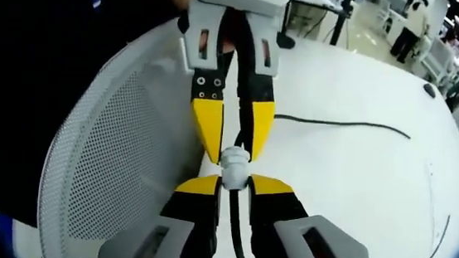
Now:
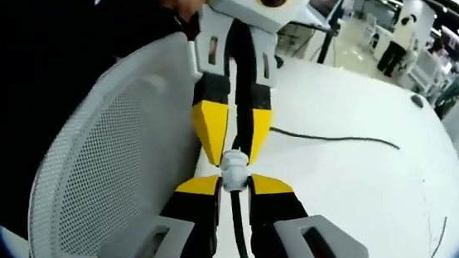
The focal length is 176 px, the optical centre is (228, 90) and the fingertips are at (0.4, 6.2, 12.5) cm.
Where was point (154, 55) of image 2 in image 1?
[161, 39]
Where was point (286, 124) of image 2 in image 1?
[295, 109]
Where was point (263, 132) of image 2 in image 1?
[265, 124]
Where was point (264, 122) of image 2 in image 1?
[266, 114]
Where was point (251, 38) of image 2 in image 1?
[248, 25]
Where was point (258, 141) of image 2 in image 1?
[260, 135]
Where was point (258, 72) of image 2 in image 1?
[257, 61]
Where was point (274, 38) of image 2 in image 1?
[275, 22]
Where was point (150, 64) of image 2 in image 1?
[156, 48]
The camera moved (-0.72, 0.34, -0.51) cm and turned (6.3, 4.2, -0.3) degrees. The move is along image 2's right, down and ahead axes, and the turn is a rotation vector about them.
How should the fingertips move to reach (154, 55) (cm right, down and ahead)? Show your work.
Same point in image 1: (161, 39)
Lens distortion: small
Without the rotation = (161, 39) rotated by (-6.3, -4.2, 0.3) degrees = (148, 58)
Disparity in x = 148 - 154 = -6 px, too small to triangulate
Depth by eye ~ 26.0 cm
Right of the camera ~ -11.8 cm
Down from the camera ~ -5.6 cm
From the fingertips = (right, down, depth) - fingertips = (-11.8, -5.6, 26.0) - (0.4, 6.2, 12.5) = (-12.2, -11.8, 13.5) cm
If I closed now, would that point be between the fingertips? no
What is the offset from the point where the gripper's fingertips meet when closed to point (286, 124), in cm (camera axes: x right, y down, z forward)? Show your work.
Same point in image 1: (295, 109)
Lens distortion: small
Without the rotation = (295, 109) rotated by (-6.3, -4.2, 0.3) degrees = (282, 128)
Disparity in x = 282 - 286 = -4 px, too small to triangulate
Depth by eye ~ 35.7 cm
Right of the camera ~ 12.5 cm
Down from the camera ~ 7.1 cm
From the fingertips = (right, down, depth) - fingertips = (12.5, 7.1, 35.7) - (0.4, 6.2, 12.5) = (12.1, 0.9, 23.2) cm
If I closed now, would that point be between the fingertips? no
